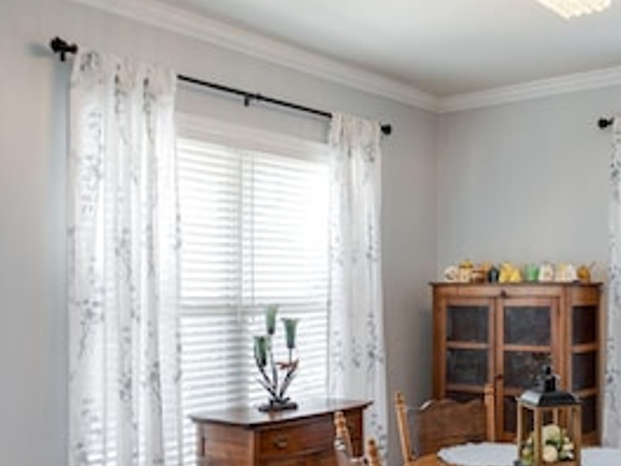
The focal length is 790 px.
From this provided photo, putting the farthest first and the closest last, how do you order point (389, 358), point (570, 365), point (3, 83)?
point (389, 358) → point (570, 365) → point (3, 83)

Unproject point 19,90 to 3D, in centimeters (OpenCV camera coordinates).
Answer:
(-122, -60, 373)

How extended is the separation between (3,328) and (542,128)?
11.2ft

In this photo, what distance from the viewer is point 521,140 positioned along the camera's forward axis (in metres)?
5.29

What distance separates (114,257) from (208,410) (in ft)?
3.30

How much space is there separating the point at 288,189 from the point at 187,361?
1183 millimetres

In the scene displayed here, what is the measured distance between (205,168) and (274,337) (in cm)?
102

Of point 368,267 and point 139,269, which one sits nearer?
point 139,269

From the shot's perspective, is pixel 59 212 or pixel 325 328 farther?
pixel 325 328

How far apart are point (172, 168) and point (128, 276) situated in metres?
0.59

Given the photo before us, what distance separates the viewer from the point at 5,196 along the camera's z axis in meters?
3.66

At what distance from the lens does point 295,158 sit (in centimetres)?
482

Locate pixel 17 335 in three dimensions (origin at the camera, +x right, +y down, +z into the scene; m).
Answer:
(-1.23, 0.45, 3.67)

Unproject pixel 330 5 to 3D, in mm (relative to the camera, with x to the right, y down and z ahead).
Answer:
(120, -1124, 4028)

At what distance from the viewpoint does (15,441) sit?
3640 mm

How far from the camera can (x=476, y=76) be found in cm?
515

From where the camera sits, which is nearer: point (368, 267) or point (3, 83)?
point (3, 83)

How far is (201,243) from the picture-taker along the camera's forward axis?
14.3ft

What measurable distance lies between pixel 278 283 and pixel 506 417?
165 cm

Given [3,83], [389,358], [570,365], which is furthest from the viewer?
[389,358]

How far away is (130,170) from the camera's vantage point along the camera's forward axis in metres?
3.92

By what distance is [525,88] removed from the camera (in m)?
5.24

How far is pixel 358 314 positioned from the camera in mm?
4945
